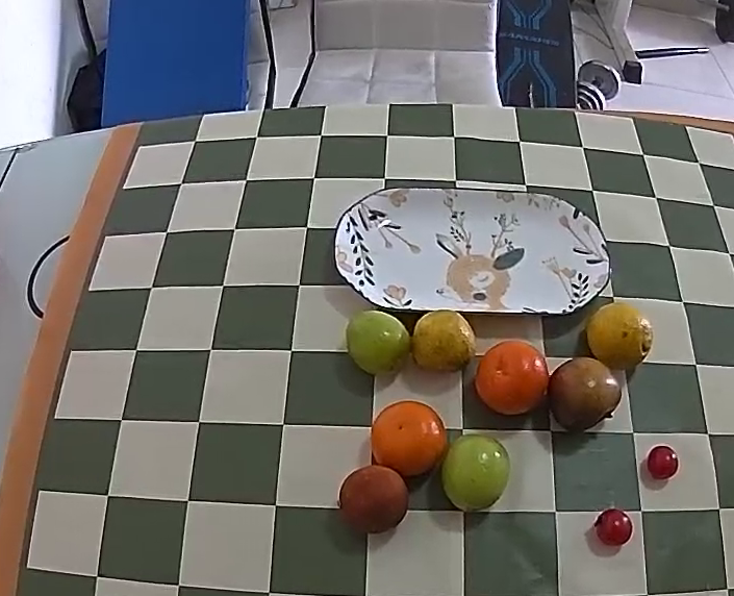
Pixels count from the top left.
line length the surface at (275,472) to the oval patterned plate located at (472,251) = 293 mm
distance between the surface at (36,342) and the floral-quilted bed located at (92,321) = floral-quilted bed not found
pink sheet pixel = no pink sheet in view
